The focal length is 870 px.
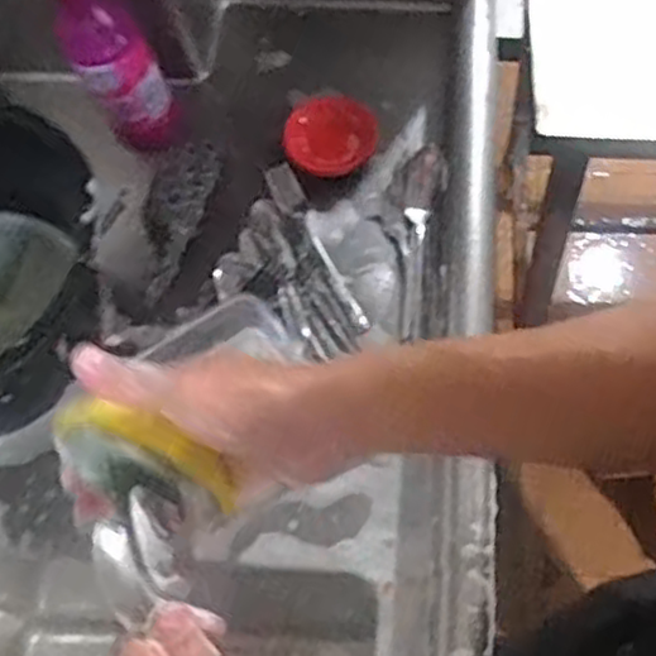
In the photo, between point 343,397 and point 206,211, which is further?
point 206,211

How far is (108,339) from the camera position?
74.8cm

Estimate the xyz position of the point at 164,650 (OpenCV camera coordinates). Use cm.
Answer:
(-6.9, 13.8, 41.5)

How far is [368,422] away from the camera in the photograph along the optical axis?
44.3 centimetres

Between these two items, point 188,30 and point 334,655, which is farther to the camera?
point 334,655

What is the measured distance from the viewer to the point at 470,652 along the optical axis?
59.1 cm

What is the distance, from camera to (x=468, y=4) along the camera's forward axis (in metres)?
0.859

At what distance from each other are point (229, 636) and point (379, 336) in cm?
42.4

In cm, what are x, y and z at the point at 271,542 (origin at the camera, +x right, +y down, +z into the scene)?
(-4.0, 15.8, 69.2)

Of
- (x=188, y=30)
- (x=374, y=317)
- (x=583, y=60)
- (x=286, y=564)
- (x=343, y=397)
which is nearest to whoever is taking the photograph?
(x=343, y=397)

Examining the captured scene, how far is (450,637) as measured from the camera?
23.44 inches

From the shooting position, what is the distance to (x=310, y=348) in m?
0.727

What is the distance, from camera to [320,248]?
789 millimetres

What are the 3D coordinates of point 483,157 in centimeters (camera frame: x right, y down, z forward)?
(13.6, -15.0, 74.5)

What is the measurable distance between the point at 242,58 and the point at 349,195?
0.697ft

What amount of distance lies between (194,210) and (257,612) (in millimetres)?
457

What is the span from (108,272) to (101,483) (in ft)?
1.282

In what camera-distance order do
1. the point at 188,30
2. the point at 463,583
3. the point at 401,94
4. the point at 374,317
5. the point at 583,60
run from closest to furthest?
the point at 463,583, the point at 374,317, the point at 188,30, the point at 401,94, the point at 583,60

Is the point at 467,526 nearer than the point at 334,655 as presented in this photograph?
Yes

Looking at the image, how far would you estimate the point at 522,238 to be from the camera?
1577 mm

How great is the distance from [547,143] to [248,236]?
1.084 feet

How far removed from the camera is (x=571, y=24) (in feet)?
4.074

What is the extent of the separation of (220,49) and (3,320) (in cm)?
34.2
